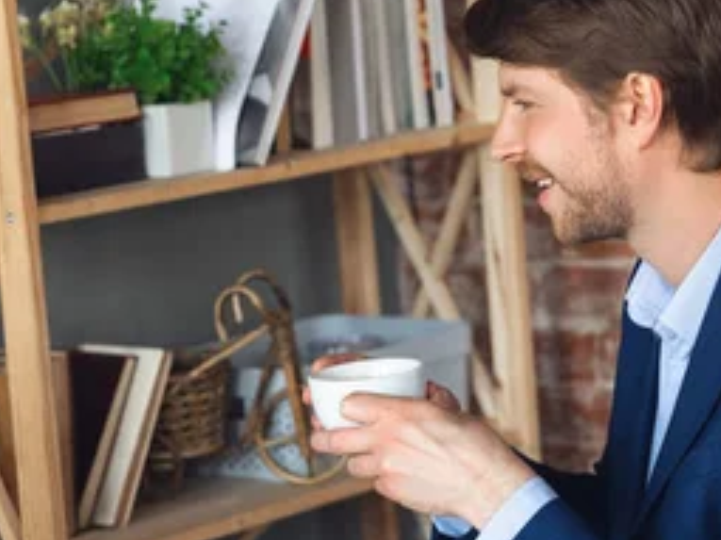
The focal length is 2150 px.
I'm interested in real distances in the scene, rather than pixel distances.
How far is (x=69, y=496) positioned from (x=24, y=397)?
0.17 meters

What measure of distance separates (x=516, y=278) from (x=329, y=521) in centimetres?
56

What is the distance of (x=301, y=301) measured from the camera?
3.27m

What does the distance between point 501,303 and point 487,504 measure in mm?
1299

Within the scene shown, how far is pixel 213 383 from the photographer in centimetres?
267

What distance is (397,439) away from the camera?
5.82 ft

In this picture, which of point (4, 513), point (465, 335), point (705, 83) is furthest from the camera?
point (465, 335)

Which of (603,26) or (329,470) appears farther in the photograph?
(329,470)

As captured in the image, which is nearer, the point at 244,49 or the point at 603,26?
the point at 603,26

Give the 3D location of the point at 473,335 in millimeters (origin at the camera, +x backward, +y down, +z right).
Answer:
(-3407, 103, 179)

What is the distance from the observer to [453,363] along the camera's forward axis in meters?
2.96

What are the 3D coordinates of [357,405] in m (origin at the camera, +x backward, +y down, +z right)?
(-1.77, 0.11, 0.00)

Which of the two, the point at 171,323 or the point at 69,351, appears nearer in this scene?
the point at 69,351

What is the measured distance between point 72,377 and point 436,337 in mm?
589

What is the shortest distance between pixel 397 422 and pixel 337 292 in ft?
5.13

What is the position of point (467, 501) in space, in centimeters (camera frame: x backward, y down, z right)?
(-175, 19, 9)

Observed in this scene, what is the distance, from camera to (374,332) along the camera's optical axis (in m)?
3.07

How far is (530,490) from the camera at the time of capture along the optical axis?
5.71 ft

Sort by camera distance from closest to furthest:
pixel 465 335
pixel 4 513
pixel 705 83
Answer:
pixel 705 83
pixel 4 513
pixel 465 335

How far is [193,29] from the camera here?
2558mm

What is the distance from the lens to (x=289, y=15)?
2.66 m

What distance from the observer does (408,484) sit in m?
1.78

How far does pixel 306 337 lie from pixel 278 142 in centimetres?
42
